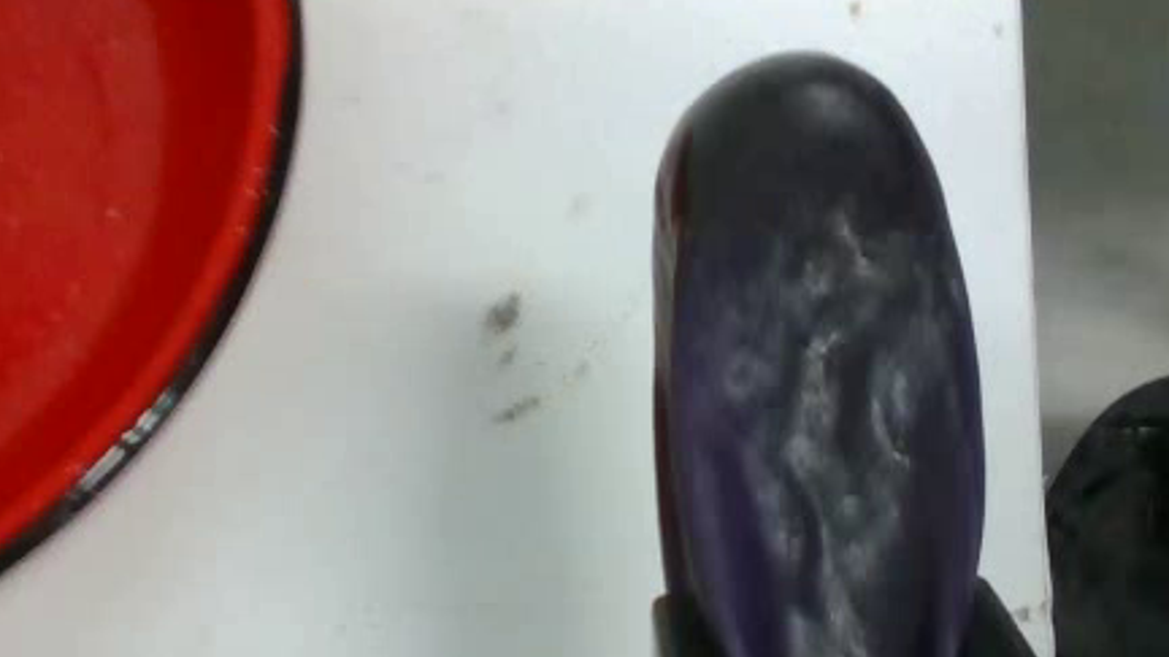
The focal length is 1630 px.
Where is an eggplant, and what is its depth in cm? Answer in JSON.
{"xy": [832, 498], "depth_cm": 17.2}
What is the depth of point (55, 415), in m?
0.307
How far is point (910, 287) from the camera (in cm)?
17.8
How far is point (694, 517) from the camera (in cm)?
17.7
